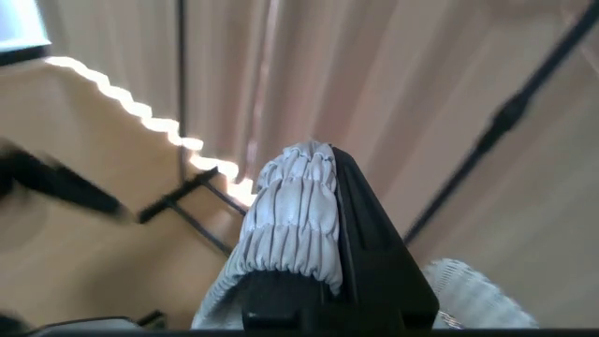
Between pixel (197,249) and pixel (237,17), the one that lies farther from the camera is pixel (197,249).
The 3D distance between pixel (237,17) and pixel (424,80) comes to 0.502 metres.
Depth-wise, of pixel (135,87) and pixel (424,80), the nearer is pixel (424,80).
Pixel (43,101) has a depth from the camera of 1.342 metres.
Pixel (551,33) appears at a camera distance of 0.559 metres.
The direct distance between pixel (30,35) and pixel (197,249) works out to 1.290 metres.
